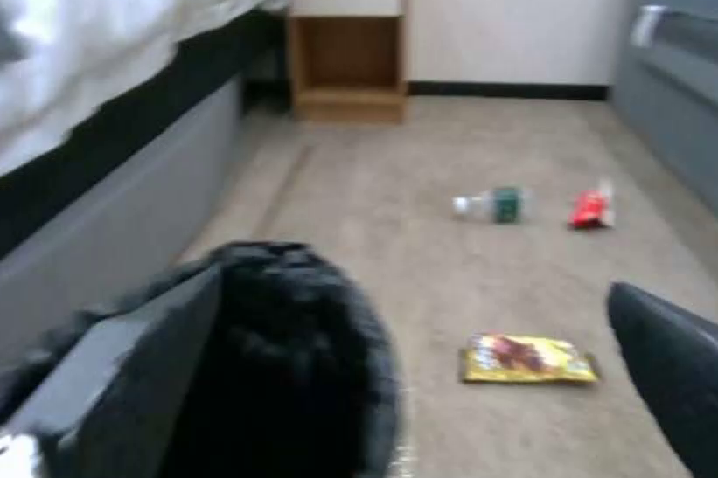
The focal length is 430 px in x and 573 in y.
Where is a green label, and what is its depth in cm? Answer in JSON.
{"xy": [507, 198], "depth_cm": 99.8}
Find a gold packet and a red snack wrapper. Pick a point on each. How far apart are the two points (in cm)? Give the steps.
Gold packet: pixel (492, 357), depth ≈ 68.9 cm
Red snack wrapper: pixel (595, 204), depth ≈ 98.9 cm
Difference across the image ≈ 39.2 cm
Depth difference = 98.9 − 68.9 = 30.0 cm
Straight-line distance = √(difference across the image² + depth difference²) = √(39.2² + 30.0²) = 49.4 cm
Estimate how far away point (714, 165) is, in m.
1.020
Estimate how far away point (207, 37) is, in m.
1.008
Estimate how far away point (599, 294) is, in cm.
82.2
